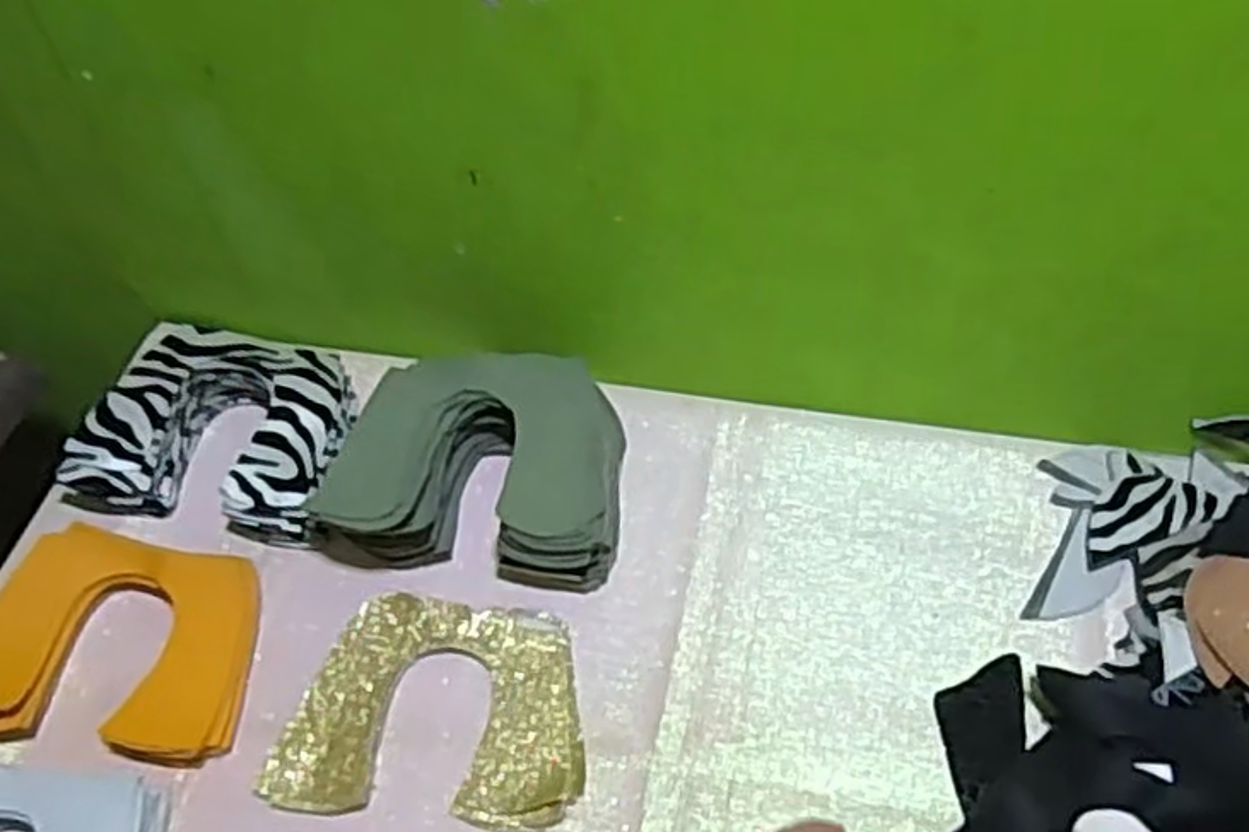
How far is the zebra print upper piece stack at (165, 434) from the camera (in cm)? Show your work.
Edge pixels: (89, 408), (337, 453)
Physical size ~ 16.5 cm
Apparent size = sqrt((337 - 89)**2 + (453 - 408)**2) = 252 px
Focal length ~ 1080 px
Depth = focal length * physical size / apparent size = 1080 * 16.5 / 252 = 70.7 cm
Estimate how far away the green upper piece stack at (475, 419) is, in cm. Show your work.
Edge pixels: (309, 502), (620, 502)
Physical size ~ 19.5 cm
Apparent size = 620 - 309 = 311 px
Depth = focal length * physical size / apparent size = 1080 * 19.5 / 311 = 67.7 cm
